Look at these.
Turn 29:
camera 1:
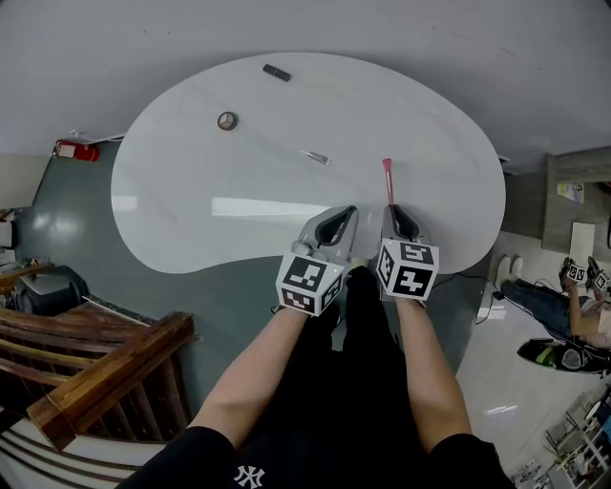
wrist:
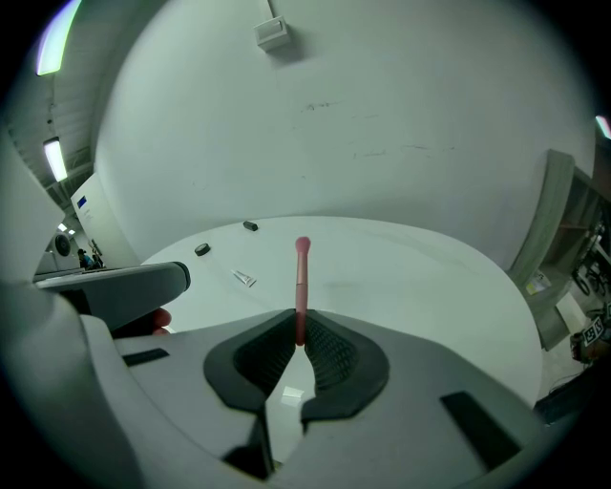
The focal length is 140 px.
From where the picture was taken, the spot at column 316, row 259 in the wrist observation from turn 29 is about 28.9 cm away.
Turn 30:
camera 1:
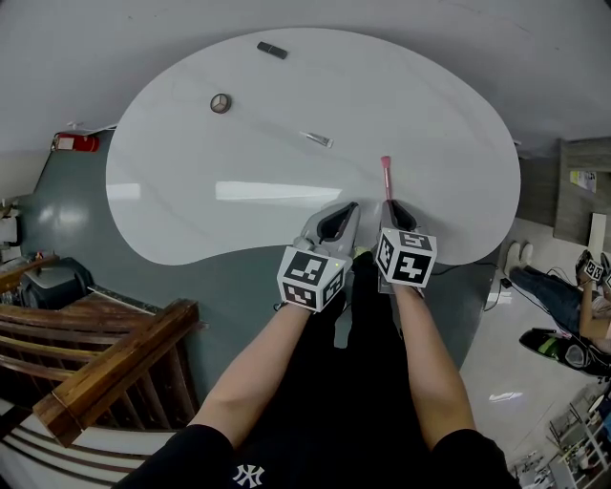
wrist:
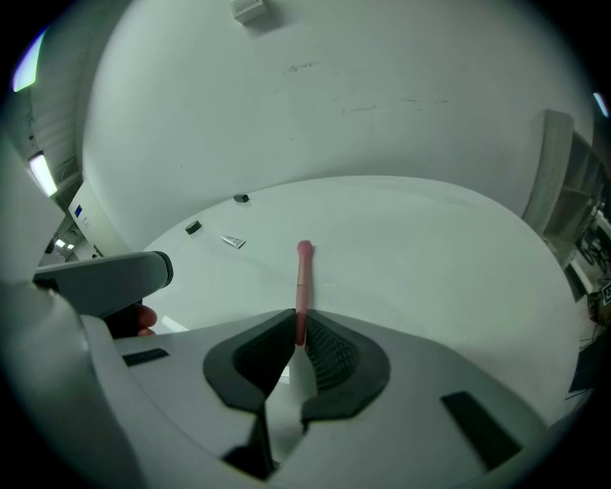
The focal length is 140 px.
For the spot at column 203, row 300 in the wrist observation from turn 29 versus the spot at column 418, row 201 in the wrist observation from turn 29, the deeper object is the spot at column 418, row 201 in the wrist observation from turn 29.
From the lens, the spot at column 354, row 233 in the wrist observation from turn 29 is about 33.8 cm away.
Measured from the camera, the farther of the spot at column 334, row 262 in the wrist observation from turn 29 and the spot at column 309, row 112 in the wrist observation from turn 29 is the spot at column 309, row 112 in the wrist observation from turn 29.
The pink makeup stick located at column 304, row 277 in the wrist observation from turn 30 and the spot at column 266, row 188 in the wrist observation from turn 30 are 42.2 cm apart.
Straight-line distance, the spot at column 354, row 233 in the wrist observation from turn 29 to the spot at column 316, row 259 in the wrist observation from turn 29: 12.2 cm.
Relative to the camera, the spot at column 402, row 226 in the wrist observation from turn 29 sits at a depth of 32.4 cm.
